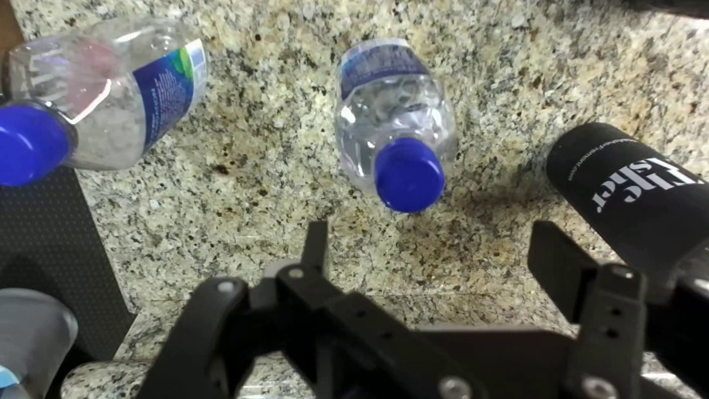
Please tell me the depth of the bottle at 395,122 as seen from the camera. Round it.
20 centimetres.

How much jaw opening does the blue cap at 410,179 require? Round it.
3 centimetres.

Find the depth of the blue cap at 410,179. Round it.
18 centimetres.

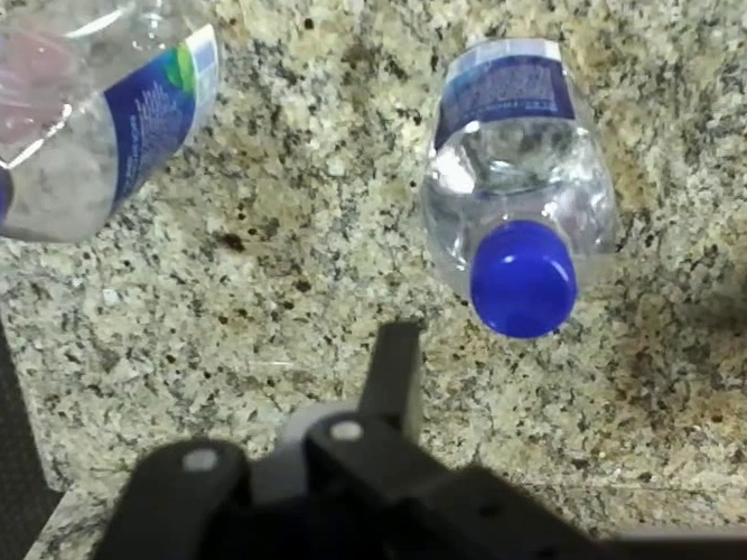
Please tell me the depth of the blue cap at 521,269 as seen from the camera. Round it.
23 centimetres.

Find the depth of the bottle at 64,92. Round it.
25 centimetres.

